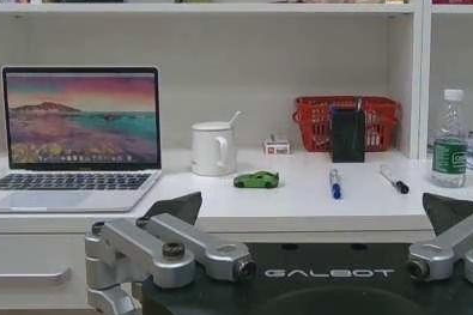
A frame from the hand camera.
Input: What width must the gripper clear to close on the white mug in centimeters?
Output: 8.4 cm.
